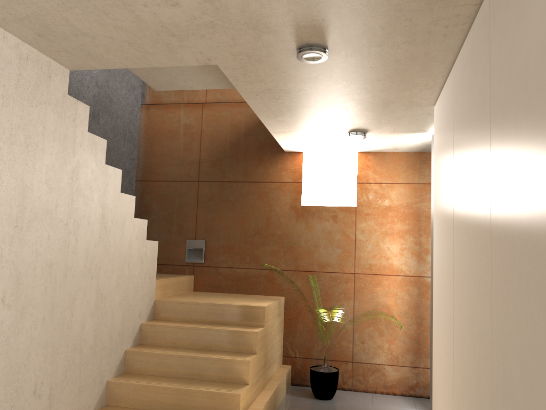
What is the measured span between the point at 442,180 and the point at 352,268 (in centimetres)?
218

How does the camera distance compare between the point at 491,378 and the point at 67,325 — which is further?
the point at 67,325

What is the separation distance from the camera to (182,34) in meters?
2.49

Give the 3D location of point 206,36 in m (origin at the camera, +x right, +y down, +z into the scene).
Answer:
(-0.35, -0.89, 2.50)

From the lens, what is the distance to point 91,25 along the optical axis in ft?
7.95

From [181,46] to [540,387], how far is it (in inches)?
90.3

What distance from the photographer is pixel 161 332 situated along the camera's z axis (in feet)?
13.4

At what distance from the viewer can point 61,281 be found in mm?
3030

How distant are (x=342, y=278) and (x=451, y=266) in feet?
8.04

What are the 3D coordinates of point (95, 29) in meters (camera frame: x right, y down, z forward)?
(-0.92, -0.92, 2.46)

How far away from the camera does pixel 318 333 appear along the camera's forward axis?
504 cm

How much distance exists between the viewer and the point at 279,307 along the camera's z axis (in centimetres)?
486

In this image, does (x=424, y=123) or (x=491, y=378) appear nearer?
(x=491, y=378)

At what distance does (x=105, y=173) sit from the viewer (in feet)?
11.5

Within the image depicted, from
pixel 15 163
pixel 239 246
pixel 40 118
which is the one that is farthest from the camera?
pixel 239 246

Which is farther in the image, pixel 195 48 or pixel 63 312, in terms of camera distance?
pixel 63 312

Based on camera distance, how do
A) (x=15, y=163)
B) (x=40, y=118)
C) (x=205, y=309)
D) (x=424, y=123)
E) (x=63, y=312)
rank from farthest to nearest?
(x=205, y=309) → (x=424, y=123) → (x=63, y=312) → (x=40, y=118) → (x=15, y=163)

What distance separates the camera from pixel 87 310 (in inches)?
131

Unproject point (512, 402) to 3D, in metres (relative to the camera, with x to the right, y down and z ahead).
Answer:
(0.77, 0.64, 1.52)

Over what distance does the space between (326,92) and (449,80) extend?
2.71 ft

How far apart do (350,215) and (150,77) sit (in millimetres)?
2477

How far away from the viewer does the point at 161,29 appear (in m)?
2.44

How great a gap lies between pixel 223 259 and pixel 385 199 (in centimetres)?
190
